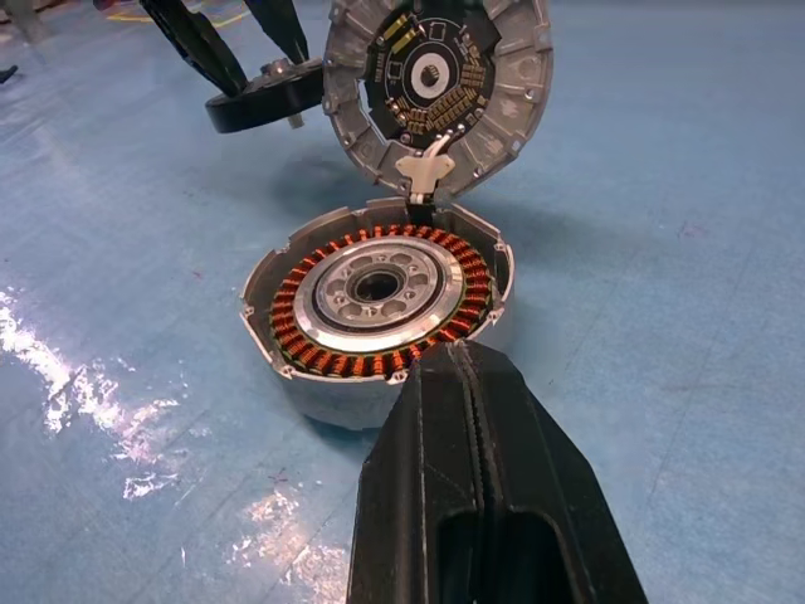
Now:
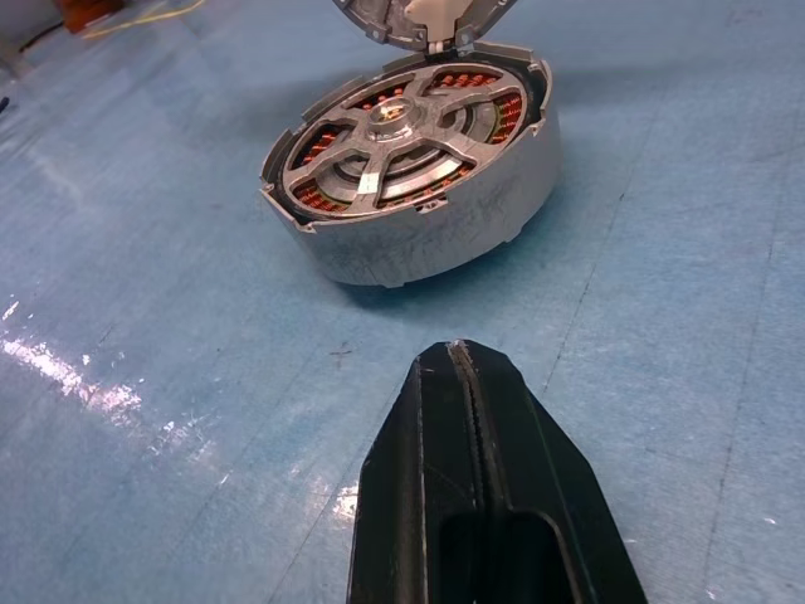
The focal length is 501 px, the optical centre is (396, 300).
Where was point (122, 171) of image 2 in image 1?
[115, 197]
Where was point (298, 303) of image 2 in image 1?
[251, 411]
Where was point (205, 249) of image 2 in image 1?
[177, 320]
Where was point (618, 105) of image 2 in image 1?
[572, 288]
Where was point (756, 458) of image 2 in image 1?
out of view
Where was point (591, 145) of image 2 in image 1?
[540, 324]
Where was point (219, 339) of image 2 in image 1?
[170, 427]
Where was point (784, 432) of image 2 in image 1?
out of view
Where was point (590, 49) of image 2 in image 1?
[564, 218]
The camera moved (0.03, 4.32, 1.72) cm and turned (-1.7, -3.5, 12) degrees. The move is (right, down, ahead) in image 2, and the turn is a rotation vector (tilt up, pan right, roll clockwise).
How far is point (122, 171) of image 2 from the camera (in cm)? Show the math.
Match in image 1: (115, 197)
Lens distortion: small
Without the rotation = (115, 197) rotated by (1.7, 3.5, -12) degrees = (136, 241)
Disparity in y = 241 − 171 = 70 px
Pixels from centre = 241 − 300 = -59 px
Depth = (focal length × move down − pixels from centre × move ahead) / disparity = (501 × 4.32 − (-59) × 1.72) / 70 = (2164.32 − (-101.48)) / 70 = 2265.8 / 70 = 32.4 cm
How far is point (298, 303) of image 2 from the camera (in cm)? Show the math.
Match in image 1: (251, 411)
Lens distortion: small
Without the rotation = (251, 411) rotated by (1.7, 3.5, -12) degrees = (308, 418)
Disparity in y = 418 − 303 = 115 px
Pixels from centre = 418 − 300 = 118 px
Depth = (focal length × move down − pixels from centre × move ahead) / disparity = (501 × 4.32 − 118 × 1.72) / 115 = (2164.32 − 202.96) / 115 = 1961.36 / 115 = 17.1 cm
